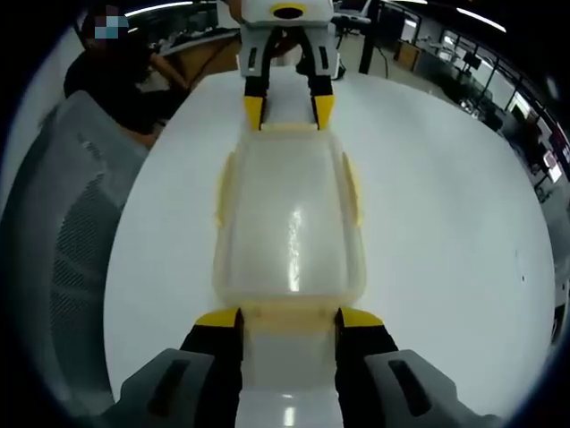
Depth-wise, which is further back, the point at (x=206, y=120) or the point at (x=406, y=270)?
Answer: the point at (x=206, y=120)
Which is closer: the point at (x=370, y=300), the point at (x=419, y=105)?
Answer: the point at (x=370, y=300)
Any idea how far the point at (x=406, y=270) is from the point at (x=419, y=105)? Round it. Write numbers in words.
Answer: thirty-seven centimetres
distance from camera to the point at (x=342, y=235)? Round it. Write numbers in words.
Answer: fifteen centimetres
